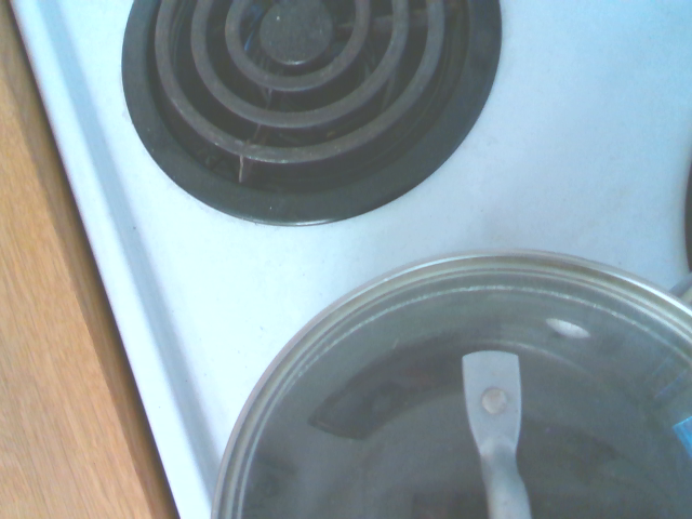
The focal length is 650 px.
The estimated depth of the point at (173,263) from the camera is 31.3 centimeters.
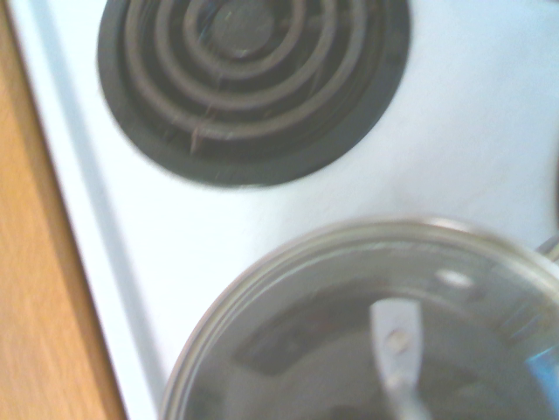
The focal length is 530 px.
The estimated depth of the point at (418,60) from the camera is 30.6 centimeters.
